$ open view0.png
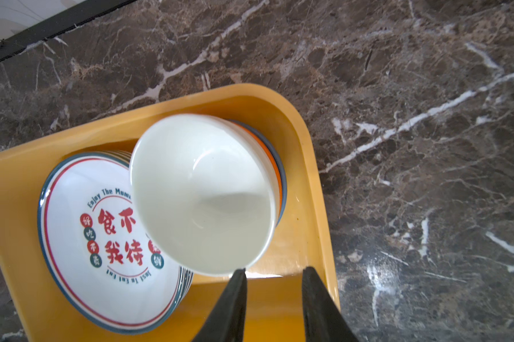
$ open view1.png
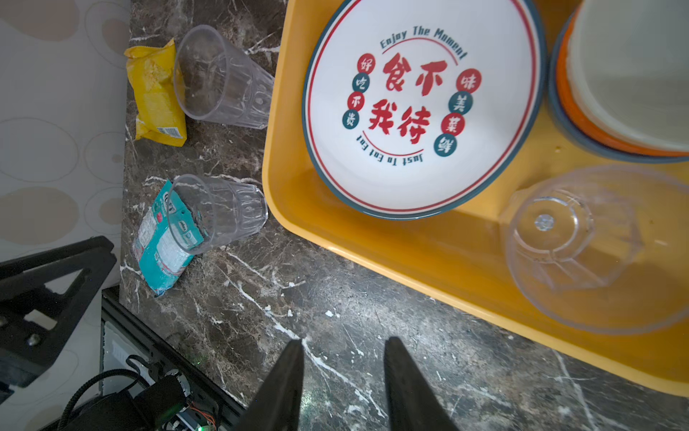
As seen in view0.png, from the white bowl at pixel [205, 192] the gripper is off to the right.
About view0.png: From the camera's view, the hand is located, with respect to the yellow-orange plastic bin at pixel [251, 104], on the right.
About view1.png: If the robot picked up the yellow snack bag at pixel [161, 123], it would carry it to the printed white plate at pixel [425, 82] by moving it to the right in the frame.
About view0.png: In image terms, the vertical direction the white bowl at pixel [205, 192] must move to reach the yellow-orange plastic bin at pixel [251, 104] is up.
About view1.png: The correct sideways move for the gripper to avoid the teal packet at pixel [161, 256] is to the right.
